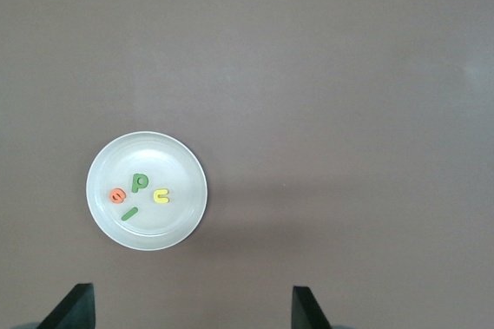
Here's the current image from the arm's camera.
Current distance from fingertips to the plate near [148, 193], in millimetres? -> That's about 421 millimetres.
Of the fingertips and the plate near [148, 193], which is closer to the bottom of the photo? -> The fingertips are nearer the bottom of the photo than the plate near [148, 193].
